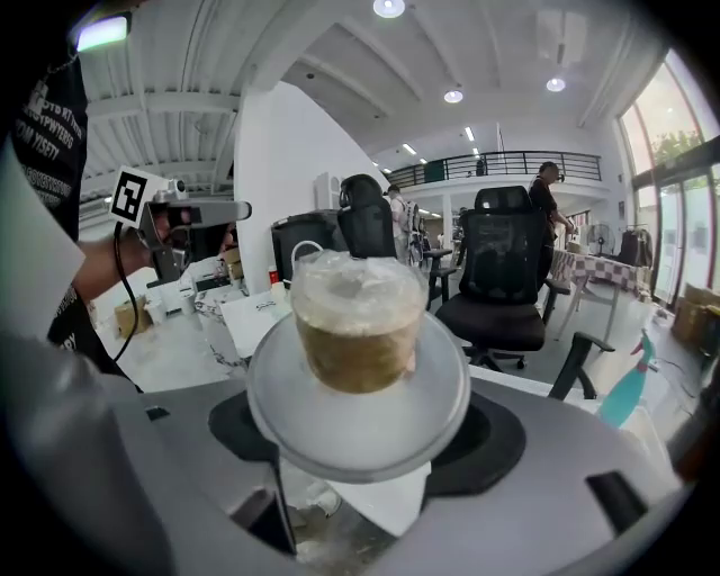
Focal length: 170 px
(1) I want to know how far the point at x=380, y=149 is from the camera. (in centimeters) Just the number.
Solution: 611.7
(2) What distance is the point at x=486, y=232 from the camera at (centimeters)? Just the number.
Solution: 90.3
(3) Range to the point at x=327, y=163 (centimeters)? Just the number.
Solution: 256.0
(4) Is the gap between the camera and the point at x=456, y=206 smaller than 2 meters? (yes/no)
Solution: no
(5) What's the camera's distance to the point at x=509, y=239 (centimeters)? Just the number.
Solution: 81.2
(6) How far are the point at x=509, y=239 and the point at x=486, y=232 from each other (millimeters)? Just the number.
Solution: 146
